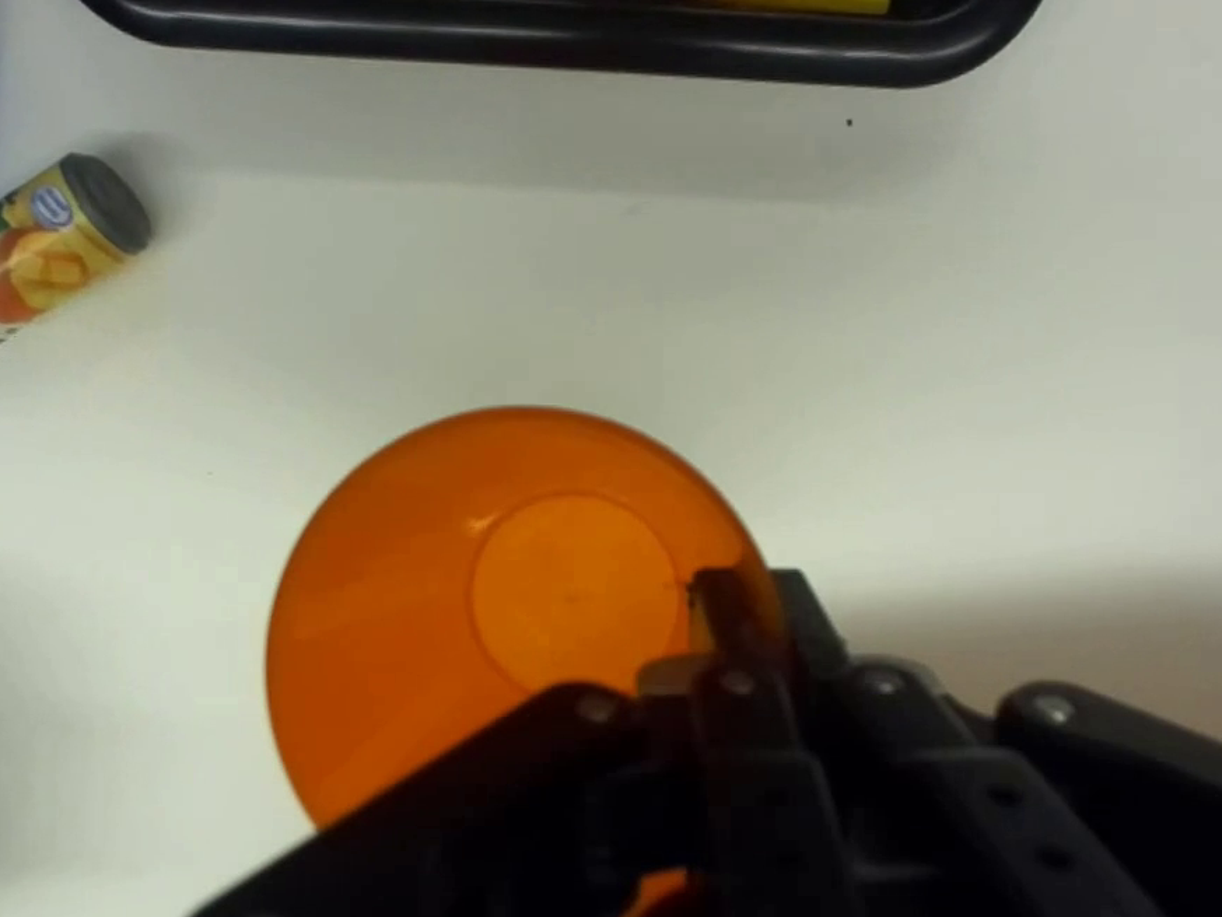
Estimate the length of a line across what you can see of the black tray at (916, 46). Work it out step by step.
Actual size ~ 19.7 cm
Edge pixels: (163, 44), (1005, 44)
Apparent size = 1005 - 163 = 842 px
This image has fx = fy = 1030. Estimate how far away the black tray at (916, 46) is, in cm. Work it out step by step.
Distance = focal length * actual size / apparent size = 1030 * 19.7 / 842 = 24.1 cm
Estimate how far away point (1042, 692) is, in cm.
12.4
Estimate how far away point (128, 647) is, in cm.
29.7
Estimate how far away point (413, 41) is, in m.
0.240
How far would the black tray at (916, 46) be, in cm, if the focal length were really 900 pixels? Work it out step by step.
Distance = focal length * actual size / apparent size = 900 * 19.7 / 842 = 21.1 cm
